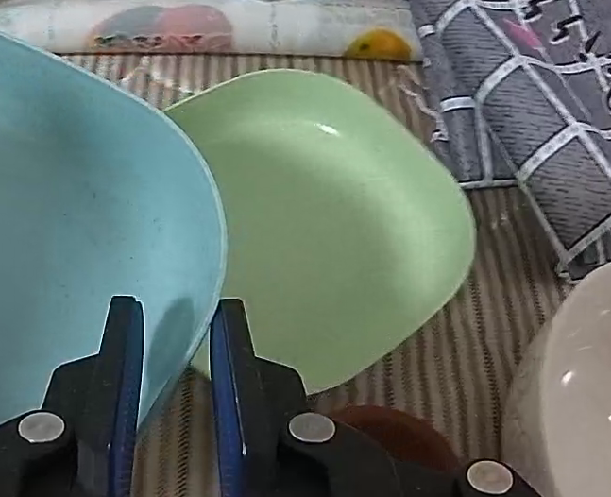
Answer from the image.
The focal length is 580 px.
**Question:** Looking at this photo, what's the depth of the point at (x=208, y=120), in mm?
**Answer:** around 266 millimetres

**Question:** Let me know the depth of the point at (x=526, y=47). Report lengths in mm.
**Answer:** around 268 millimetres

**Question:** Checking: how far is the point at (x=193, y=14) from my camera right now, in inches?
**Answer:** around 11.4 inches

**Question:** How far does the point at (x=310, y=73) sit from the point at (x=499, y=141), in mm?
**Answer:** around 96 millimetres

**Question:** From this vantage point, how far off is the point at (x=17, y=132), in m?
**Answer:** around 0.157 metres

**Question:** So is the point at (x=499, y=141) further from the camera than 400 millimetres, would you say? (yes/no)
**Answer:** no

